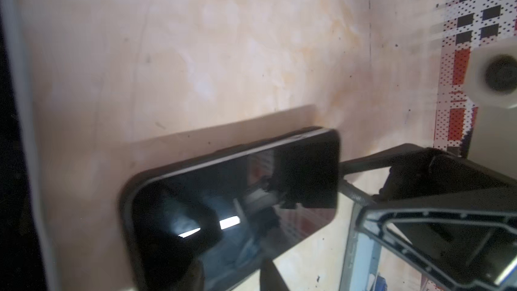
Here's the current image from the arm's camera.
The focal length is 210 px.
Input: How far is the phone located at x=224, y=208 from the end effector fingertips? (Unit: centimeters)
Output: 2.8 cm.
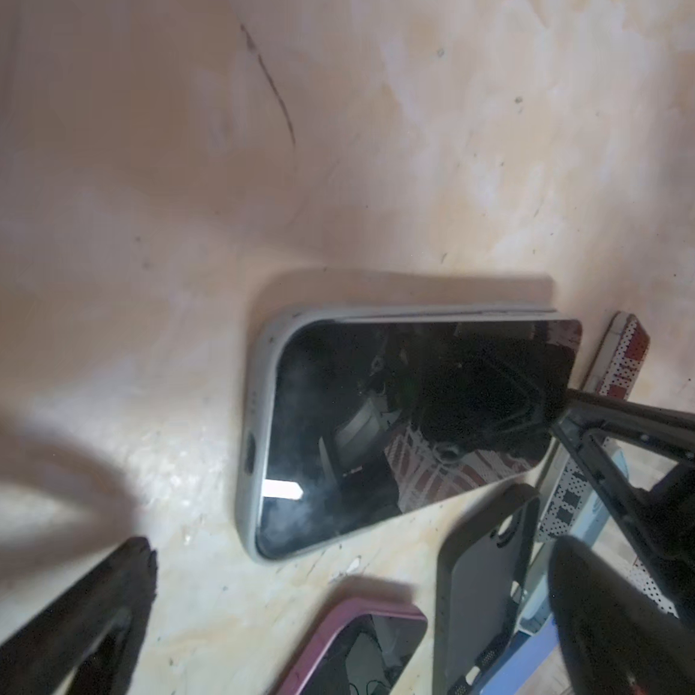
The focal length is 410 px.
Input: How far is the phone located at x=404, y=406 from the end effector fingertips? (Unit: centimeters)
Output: 5.2 cm.
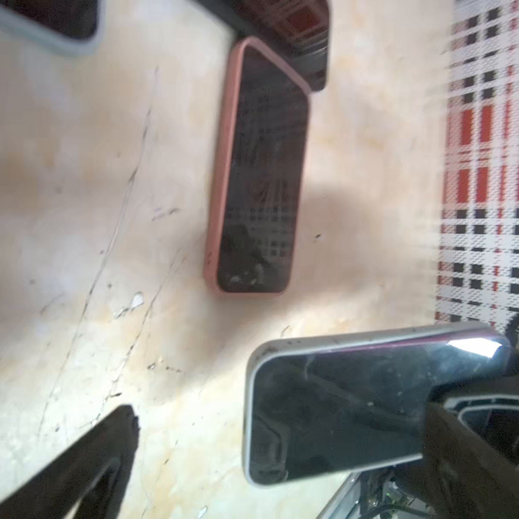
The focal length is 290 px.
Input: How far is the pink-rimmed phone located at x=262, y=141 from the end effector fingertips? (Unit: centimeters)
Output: 15.7 cm.
